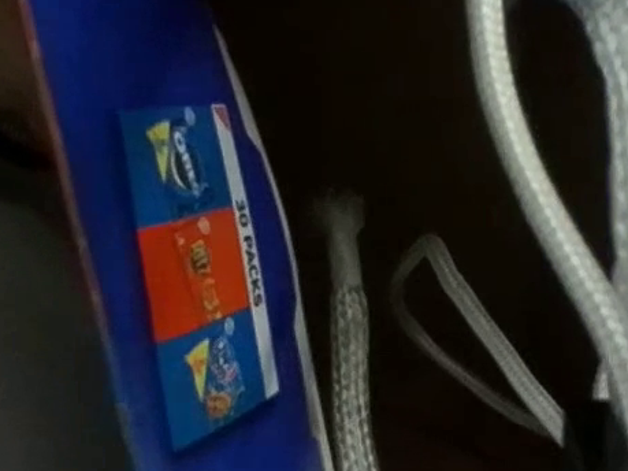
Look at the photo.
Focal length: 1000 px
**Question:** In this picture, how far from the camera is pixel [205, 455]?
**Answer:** Around 0.257 meters

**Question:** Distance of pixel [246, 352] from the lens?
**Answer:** Around 0.274 meters

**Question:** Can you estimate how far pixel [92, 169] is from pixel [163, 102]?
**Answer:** Around 0.033 meters

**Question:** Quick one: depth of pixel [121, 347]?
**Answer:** Around 0.233 meters

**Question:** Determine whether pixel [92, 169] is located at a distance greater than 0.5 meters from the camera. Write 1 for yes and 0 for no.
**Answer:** 0

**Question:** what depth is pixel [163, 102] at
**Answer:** Around 0.253 meters

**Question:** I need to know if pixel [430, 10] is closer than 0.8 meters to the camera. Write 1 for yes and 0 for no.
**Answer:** 1

